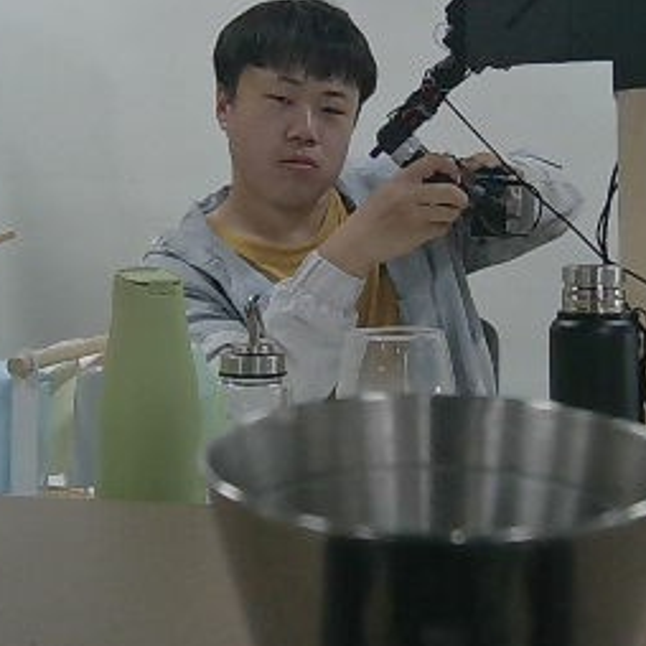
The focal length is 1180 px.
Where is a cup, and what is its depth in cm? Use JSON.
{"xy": [387, 362], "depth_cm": 72.3}
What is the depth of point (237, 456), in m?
0.249
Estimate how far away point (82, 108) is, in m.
2.701
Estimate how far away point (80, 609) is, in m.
0.495
